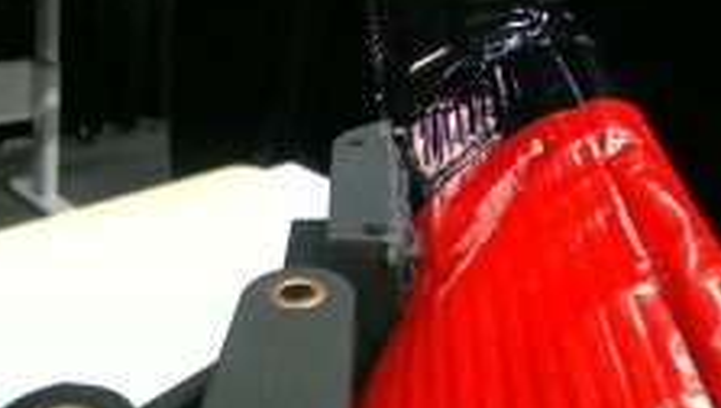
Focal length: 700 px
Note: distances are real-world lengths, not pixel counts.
* **distance from the spot at pixel 244,150 to the spot at pixel 134,8:** 0.82 m.
* **the spot at pixel 14,43 distance to camera:** 1.76 m.
* **the spot at pixel 289,377 distance to camera:** 0.06 m.
* **the spot at pixel 134,8 distance to camera:** 2.17 m.
